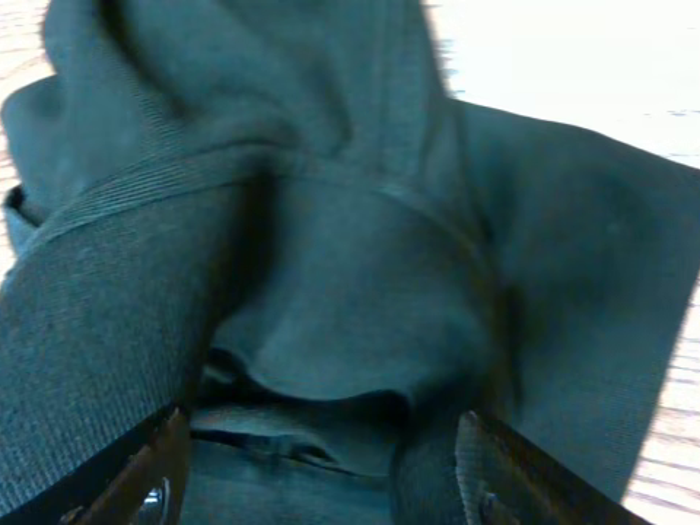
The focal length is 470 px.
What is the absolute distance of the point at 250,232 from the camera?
149 mm

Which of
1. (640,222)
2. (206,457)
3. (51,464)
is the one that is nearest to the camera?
(51,464)

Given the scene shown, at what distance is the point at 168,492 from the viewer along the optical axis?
0.276ft

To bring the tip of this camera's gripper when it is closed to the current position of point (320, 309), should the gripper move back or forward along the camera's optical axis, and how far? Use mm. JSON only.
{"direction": "forward", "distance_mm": 60}

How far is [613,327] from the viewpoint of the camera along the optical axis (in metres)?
0.151

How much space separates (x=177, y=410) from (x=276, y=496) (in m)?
0.110

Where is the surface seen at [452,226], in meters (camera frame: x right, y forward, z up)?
(0.033, 0.155, 0.012)

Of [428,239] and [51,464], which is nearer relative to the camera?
[51,464]

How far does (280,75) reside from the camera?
0.160 metres

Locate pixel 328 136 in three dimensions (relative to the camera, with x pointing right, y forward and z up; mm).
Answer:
(-7, 159, 43)

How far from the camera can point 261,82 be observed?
0.160 metres

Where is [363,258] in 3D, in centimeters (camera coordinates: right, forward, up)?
(0.4, 15.3, 0.1)

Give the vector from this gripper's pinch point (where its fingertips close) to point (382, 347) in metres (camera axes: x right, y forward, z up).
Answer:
(0.016, 0.057, 0.007)

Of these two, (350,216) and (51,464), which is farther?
(350,216)

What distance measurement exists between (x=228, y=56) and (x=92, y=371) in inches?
4.51

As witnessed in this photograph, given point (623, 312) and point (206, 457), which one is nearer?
point (623, 312)

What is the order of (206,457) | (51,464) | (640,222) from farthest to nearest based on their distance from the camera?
(206,457) → (640,222) → (51,464)

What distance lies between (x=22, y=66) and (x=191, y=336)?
0.651 ft

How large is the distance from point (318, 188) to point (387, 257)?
33mm

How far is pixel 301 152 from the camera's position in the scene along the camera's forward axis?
0.159m

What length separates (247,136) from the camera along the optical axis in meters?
0.154

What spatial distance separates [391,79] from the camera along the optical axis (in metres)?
0.156

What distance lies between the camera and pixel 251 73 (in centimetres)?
16.1

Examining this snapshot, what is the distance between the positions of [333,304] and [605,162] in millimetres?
94

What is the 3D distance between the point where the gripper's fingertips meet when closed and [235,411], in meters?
0.084

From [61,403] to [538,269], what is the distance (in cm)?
13.9

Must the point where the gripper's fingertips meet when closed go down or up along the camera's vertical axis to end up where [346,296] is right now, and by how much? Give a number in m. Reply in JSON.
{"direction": "up", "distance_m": 0.023}
